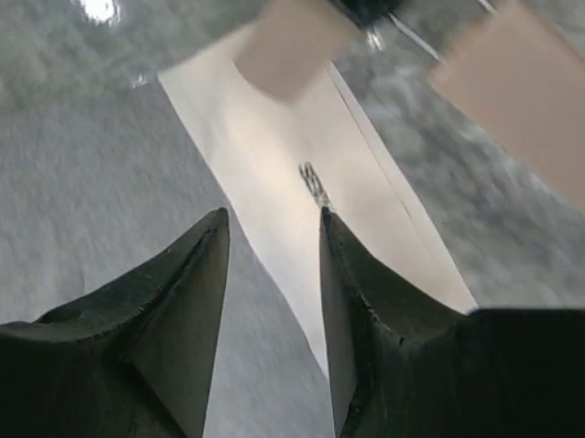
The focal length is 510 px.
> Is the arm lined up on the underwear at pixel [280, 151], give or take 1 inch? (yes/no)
no
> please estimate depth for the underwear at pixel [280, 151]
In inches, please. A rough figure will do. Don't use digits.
ten inches
